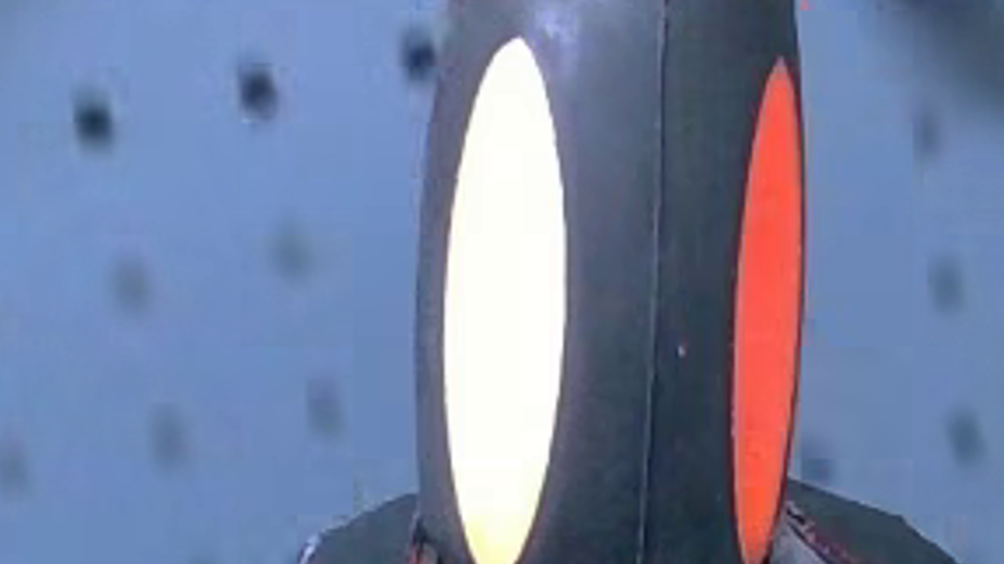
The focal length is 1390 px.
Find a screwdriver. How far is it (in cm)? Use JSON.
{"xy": [610, 225], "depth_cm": 7.9}
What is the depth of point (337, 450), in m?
0.224
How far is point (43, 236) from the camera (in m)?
0.216
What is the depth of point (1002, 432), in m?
0.228
